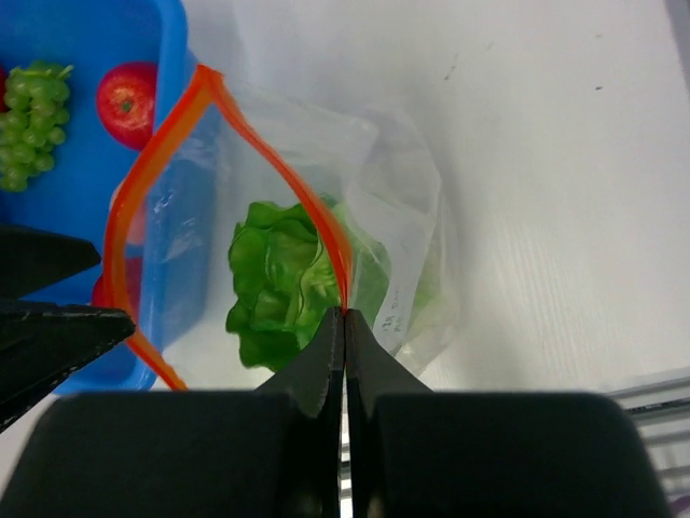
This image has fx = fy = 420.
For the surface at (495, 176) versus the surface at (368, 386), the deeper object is the surface at (495, 176).
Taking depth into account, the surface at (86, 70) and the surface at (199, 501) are 51 centimetres apart.
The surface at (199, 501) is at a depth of 3 centimetres.
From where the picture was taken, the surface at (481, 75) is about 36 centimetres away.
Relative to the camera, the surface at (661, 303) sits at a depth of 35 centimetres.
